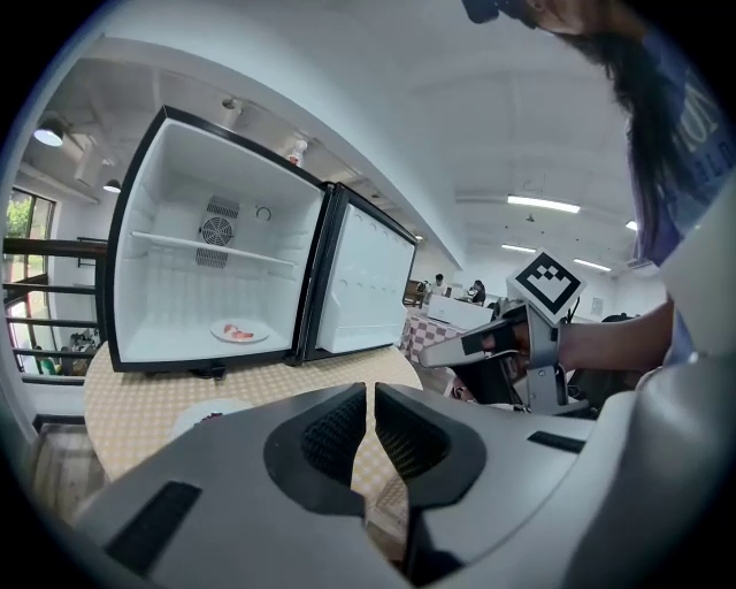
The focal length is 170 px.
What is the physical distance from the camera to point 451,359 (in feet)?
0.554

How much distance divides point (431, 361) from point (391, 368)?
0.396 metres

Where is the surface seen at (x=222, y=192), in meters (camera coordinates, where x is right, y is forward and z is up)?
(-0.409, 0.356, 0.290)

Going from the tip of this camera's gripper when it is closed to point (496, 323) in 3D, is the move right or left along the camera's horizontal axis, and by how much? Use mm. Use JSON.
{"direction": "right", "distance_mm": 120}

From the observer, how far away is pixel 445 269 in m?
5.346

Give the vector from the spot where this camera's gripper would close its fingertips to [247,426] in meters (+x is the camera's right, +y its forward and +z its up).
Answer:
(-0.054, -0.061, 0.004)

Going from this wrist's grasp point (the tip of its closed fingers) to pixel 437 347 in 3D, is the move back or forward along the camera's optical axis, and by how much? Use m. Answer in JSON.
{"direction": "forward", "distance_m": 0.072}

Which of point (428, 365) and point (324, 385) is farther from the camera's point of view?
point (324, 385)

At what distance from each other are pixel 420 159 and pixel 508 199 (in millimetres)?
1562

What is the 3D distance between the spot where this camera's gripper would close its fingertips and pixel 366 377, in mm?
394

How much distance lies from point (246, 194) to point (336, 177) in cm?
390.4

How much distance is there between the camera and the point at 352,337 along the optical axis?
527 millimetres

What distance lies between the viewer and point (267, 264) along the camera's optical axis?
51.0 cm

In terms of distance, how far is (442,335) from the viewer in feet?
4.770

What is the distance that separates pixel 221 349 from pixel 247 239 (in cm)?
32.8

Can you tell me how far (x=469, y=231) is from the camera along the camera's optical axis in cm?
482.1

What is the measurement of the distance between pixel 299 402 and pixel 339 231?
39.4 cm

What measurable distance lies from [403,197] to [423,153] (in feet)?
3.311

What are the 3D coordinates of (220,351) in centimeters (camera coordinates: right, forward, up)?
(-31.9, 29.7, -11.9)

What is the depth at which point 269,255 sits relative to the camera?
1.682 feet

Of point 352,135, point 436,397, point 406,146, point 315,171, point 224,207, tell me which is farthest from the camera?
point 315,171

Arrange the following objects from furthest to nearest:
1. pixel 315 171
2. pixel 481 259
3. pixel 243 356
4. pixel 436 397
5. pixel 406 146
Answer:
pixel 481 259
pixel 315 171
pixel 406 146
pixel 243 356
pixel 436 397

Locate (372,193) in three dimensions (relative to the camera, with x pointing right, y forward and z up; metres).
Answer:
(0.064, 3.564, 2.301)

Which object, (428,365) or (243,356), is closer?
(428,365)

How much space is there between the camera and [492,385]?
169 millimetres

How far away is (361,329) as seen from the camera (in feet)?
1.798

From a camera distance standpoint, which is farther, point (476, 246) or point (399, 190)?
point (476, 246)
